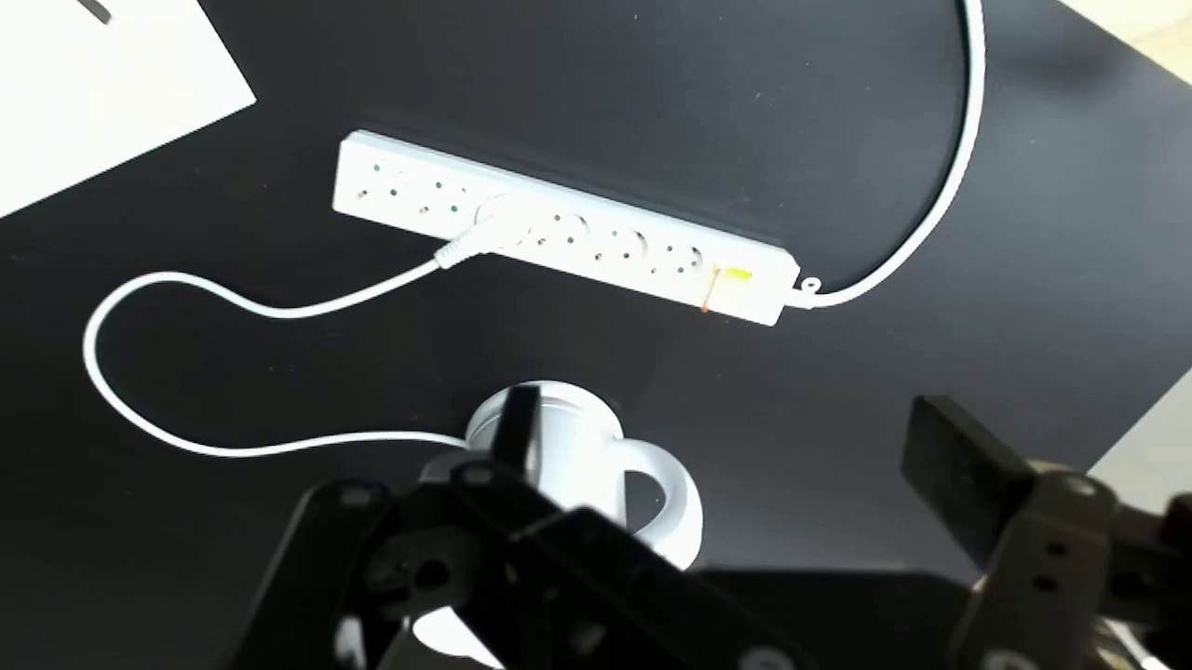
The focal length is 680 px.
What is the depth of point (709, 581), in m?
0.093
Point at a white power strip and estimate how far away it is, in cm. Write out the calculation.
Location: (415, 189)
Edges: (337, 167), (789, 289)
Size in the image = √((789 - 337)² + (289 - 167)²) = 468 px
Physical size ≈ 32.4 cm
Depth = focal length × physical size / size in the image = 680 × 32.4 / 468 = 47.1 cm
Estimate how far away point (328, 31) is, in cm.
44.1
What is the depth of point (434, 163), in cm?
46.0
